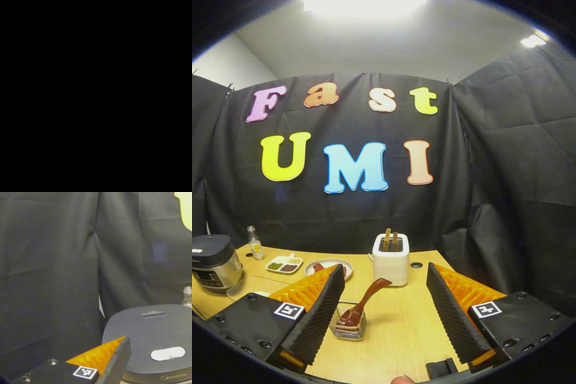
What distance separates the pale oval button at (167, 353) from the camera?
(a) 7.6 in
(b) 15.3 in
(a)
Which is the more distant of the surface at (75, 258) and the surface at (179, 333)?
(a) the surface at (75, 258)
(b) the surface at (179, 333)
(a)
how far the surface at (132, 333) from the pale oval button at (167, 353)
(a) 3.6 in
(b) 1.7 in
(c) 15.9 in
(d) 7.6 in
(a)
From the camera, how far is the surface at (167, 302)?
(a) 69.8 in
(b) 30.9 in
(c) 46.4 in
(b)
How long would a straight line from the surface at (121, 292) to the surface at (81, 272) be?
(a) 5.3 in
(b) 2.5 in
(c) 11.2 in
(d) 1.2 in
(c)
Give the 3D distance separating the surface at (167, 302) and the surface at (44, 280).
(a) 54.7 in
(b) 14.6 in
(c) 28.3 in
(c)
Does the surface at (44, 280) appear deeper in the image than the surface at (81, 272)?
(a) Yes
(b) No
(b)
